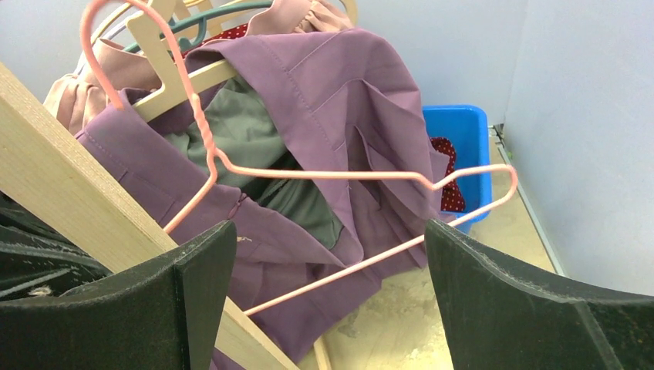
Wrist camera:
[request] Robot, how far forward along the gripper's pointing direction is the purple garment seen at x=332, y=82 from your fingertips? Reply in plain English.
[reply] Approx. 0.202 meters.
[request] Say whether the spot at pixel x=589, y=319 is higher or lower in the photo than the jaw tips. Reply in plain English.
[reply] The spot at pixel x=589, y=319 is lower in the photo.
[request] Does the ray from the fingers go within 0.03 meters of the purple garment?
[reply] no
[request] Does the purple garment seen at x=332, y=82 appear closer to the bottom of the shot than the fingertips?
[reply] No.
